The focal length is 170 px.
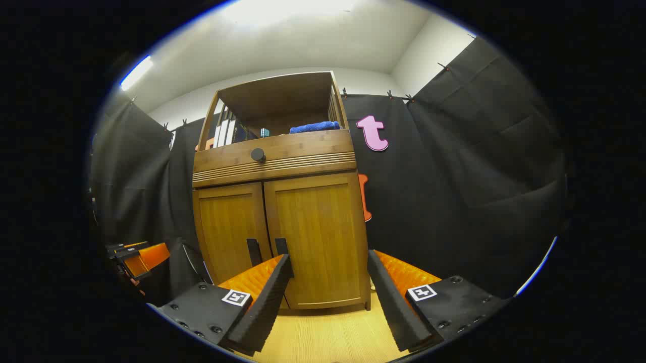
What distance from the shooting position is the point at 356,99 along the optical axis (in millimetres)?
1081

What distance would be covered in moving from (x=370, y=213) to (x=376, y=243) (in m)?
0.21

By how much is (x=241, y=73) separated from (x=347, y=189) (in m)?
2.13

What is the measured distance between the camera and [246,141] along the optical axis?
1.622 ft

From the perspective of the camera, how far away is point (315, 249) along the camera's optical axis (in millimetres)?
457

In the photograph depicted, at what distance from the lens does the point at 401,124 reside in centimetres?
100.4

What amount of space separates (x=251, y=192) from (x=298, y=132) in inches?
11.36

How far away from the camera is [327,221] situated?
1.540 ft

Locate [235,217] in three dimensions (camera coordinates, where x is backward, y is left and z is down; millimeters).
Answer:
(-454, 281, 114)

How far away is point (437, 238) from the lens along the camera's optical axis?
0.80 meters

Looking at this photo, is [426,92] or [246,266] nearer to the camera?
[246,266]

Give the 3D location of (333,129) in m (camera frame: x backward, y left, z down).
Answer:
(-0.552, -0.034, -0.230)

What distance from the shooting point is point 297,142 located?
0.50 m

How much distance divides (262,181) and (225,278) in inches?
17.25

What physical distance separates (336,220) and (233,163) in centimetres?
39.3

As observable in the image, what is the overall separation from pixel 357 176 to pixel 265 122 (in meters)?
0.78

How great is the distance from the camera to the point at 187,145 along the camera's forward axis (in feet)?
3.09

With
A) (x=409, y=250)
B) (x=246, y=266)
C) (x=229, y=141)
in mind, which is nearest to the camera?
(x=246, y=266)

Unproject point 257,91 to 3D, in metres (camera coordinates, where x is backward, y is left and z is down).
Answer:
(-0.666, 0.350, -0.562)

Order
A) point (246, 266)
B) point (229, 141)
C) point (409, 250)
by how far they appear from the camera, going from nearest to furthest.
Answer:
point (246, 266) → point (229, 141) → point (409, 250)

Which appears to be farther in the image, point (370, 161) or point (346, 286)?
point (370, 161)

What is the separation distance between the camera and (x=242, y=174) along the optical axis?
471 mm
